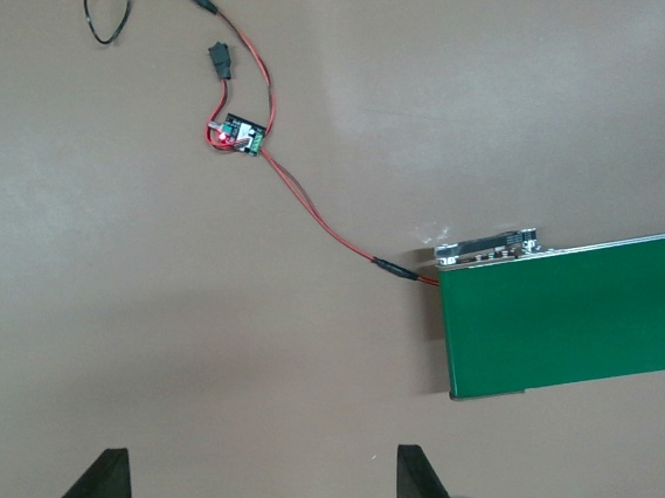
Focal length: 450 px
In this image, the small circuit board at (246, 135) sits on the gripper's left.
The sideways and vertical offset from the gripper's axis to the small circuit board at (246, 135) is 4.7 cm left and 20.5 cm up.
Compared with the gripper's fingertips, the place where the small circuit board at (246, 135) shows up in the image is higher.
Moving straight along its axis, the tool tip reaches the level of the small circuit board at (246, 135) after 38.3 cm.
